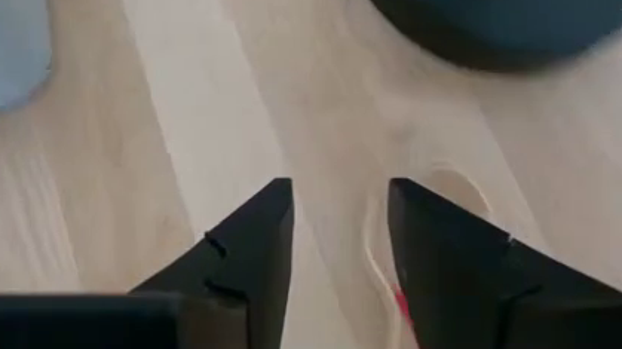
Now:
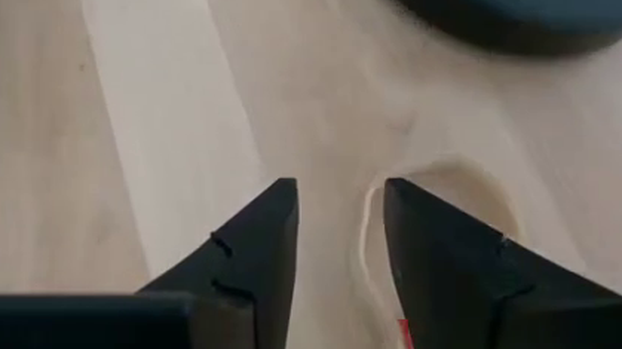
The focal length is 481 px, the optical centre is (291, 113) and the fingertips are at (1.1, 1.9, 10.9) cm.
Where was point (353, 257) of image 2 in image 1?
[361, 252]
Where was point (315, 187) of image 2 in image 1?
[329, 190]
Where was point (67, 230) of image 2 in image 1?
[136, 229]
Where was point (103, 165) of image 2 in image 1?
[159, 174]
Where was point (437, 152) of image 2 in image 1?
[433, 160]
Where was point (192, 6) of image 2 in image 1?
[223, 34]
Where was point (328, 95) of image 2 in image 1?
[340, 110]
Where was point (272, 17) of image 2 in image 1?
[291, 42]
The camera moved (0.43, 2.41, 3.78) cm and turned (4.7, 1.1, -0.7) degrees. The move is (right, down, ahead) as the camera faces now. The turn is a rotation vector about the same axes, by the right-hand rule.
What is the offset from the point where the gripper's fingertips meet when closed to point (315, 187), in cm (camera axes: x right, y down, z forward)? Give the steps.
Match in image 1: (329, 190)
Lens distortion: small
Corrected for the turn = (329, 190) rotated by (-4.7, -1.1, 0.7) degrees = (319, 231)
Shift in y = 231 − 187 = 44 px
Pixels from centre = 231 − 113 = 118 px
Depth = (focal length × move down − pixels from centre × move ahead) / shift = (481 × 2.41 − 118 × 3.78) / 44 = (1159.21 − 446.04) / 44 = 713.17 / 44 = 16.2 cm
Right of the camera = (x − centre x) × depth / focal length = (315 − 291) × 16.2 / 481 = 0.8 cm
Down from the camera = (y − centre y) × depth / focal length = (187 − 113) × 16.2 / 481 = 2.5 cm
From the fingertips = (right, down, depth) − fingertips = (0.8, 2.5, 16.2) − (1.1, 1.9, 10.9) = (-0.3, 0.6, 5.3) cm
Would closing now pinch that exact spot? no
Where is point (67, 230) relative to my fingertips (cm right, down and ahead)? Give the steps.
Match in image 1: (136, 229)
Lens distortion: small
Corrected for the turn = (136, 229) rotated by (-4.7, -1.1, 0.7) degrees = (120, 271)
Shift in x = 120 − 67 = 53 px
Pixels from centre = 120 − 291 = -171 px
Depth = (focal length × move right − pixels from centre × move ahead) / shift = (481 × 0.43 − (-171) × 3.78) / 53 = (206.83 − (-646.38)) / 53 = 853.21 / 53 = 16.1 cm
Right of the camera = (x − centre x) × depth / focal length = (67 − 291) × 16.1 / 481 = -7.5 cm
Down from the camera = (y − centre y) × depth / focal length = (230 − 113) × 16.1 / 481 = 3.9 cm
From the fingertips = (right, down, depth) − fingertips = (-7.5, 3.9, 16.1) − (1.1, 1.9, 10.9) = (-8.6, 2.0, 5.2) cm
Would closing now pinch that exact spot? no
